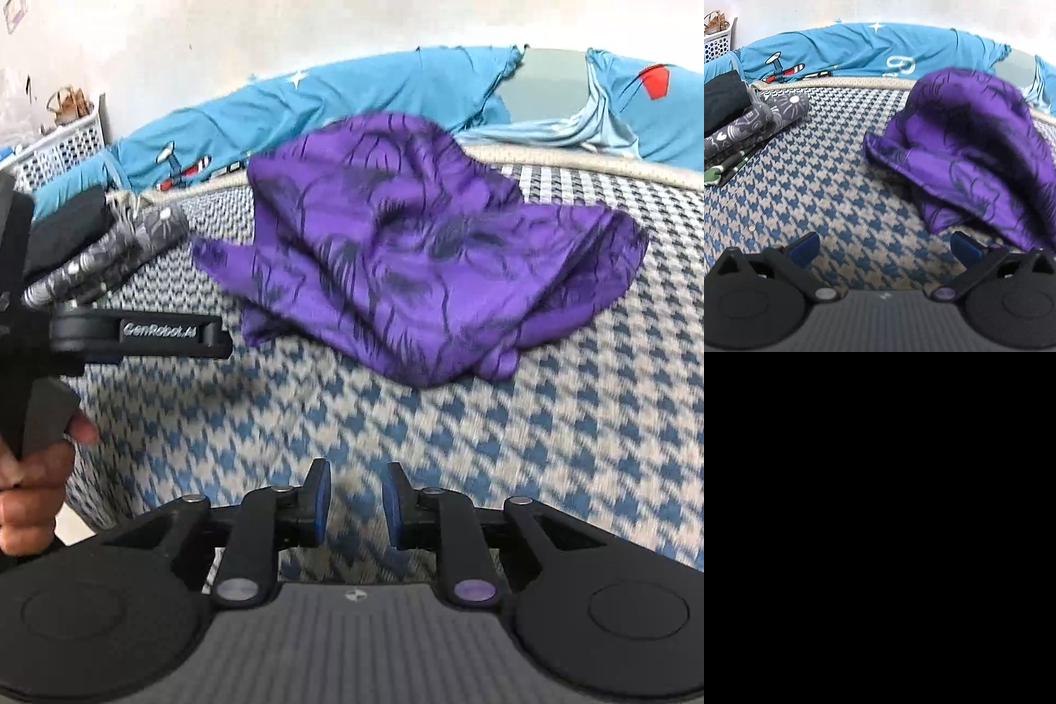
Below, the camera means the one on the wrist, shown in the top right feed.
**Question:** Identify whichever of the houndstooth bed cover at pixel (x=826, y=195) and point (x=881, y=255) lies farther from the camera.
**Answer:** the houndstooth bed cover at pixel (x=826, y=195)

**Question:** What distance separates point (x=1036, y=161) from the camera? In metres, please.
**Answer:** approximately 0.125 metres

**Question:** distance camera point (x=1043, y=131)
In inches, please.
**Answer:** approximately 13.7 inches

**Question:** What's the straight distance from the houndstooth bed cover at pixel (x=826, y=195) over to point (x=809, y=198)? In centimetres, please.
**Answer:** approximately 2.1 centimetres

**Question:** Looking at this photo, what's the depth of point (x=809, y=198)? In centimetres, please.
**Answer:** approximately 22.3 centimetres

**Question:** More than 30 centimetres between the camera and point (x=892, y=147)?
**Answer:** no

